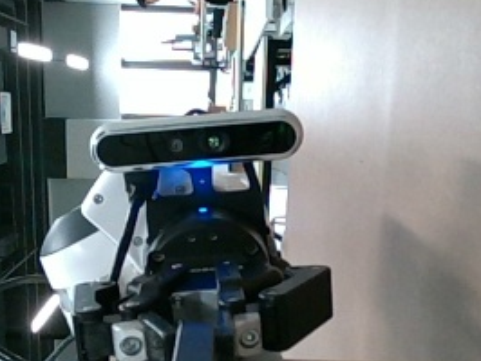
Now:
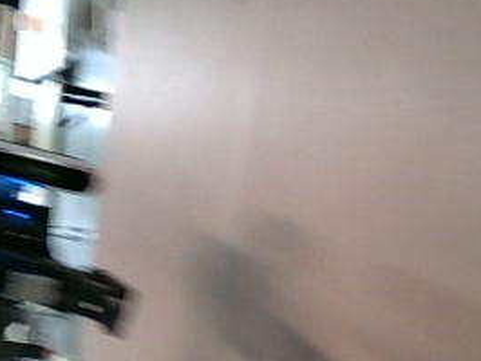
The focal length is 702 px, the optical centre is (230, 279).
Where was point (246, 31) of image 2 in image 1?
out of view
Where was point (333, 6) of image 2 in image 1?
out of view
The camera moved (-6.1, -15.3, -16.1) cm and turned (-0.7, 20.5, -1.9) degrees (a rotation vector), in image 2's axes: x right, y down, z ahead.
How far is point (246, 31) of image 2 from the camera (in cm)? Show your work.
Match in image 1: out of view, so can't triangulate
Depth: about 75.0 cm
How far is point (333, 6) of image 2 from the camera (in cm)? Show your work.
Match in image 1: out of view, so can't triangulate
Depth: about 57.6 cm
